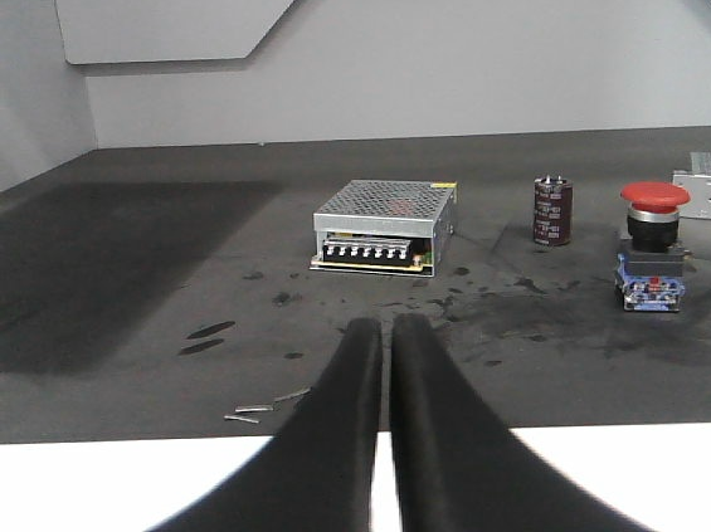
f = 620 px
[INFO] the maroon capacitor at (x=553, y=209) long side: 6cm
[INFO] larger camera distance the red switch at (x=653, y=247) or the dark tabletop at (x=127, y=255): the dark tabletop
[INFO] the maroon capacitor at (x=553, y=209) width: 3cm
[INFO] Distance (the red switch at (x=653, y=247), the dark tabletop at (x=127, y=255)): 41cm
